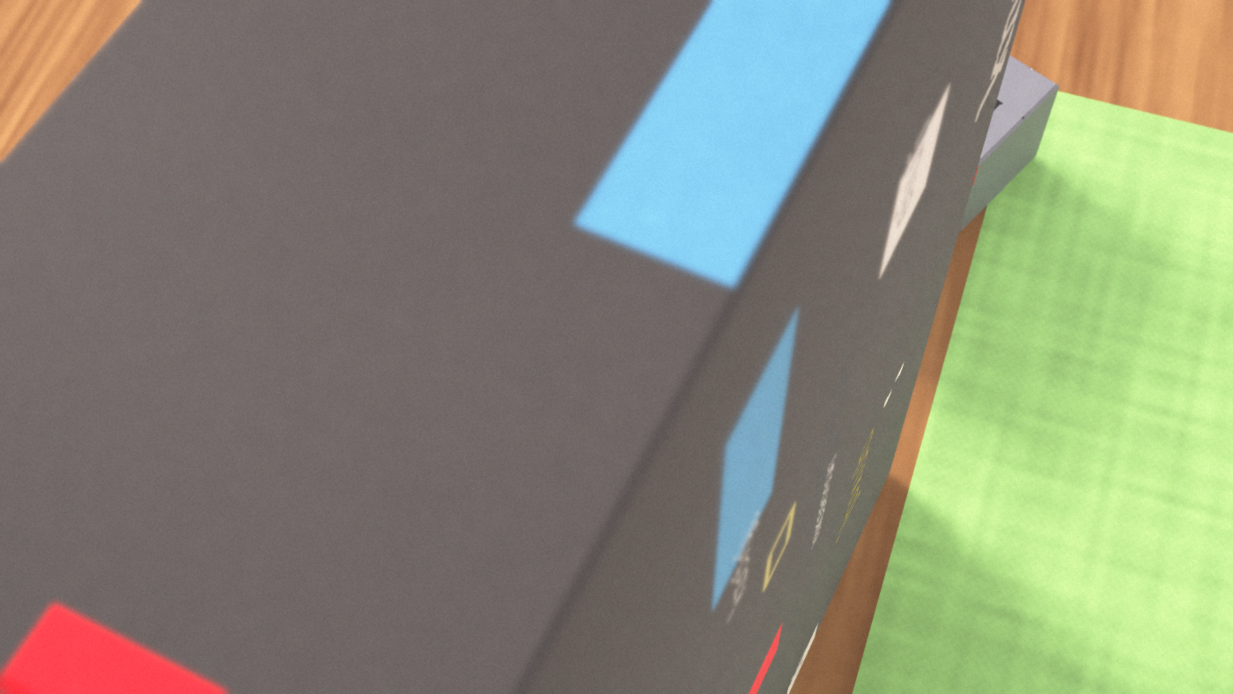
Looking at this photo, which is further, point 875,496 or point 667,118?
point 875,496

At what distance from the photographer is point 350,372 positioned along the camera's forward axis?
0.379 ft

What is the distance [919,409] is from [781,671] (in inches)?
4.00

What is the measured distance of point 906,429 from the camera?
1.233 ft

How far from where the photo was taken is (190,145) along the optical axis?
127 mm

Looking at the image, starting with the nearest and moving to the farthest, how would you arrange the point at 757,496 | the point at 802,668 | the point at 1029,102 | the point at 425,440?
1. the point at 425,440
2. the point at 757,496
3. the point at 802,668
4. the point at 1029,102

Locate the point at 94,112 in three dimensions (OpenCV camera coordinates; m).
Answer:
(-0.043, -0.019, 0.129)

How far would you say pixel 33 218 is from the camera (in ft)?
0.405

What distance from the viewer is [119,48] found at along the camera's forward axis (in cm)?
13.2

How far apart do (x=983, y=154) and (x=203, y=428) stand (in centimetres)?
29.7

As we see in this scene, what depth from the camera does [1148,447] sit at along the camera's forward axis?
1.219ft

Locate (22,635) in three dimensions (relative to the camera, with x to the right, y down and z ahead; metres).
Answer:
(-0.040, 0.020, 0.106)

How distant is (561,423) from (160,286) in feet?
0.109

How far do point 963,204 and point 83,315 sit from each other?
186 mm

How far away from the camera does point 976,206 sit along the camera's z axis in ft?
1.314

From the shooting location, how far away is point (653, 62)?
130 mm

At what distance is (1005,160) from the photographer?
15.56 inches

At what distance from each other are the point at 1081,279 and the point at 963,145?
0.586ft

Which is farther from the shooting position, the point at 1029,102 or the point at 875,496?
the point at 1029,102

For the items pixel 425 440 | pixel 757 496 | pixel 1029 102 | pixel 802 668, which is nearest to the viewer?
pixel 425 440

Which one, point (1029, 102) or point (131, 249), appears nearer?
point (131, 249)

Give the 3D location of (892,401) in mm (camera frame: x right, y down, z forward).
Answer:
(52, 10, 295)
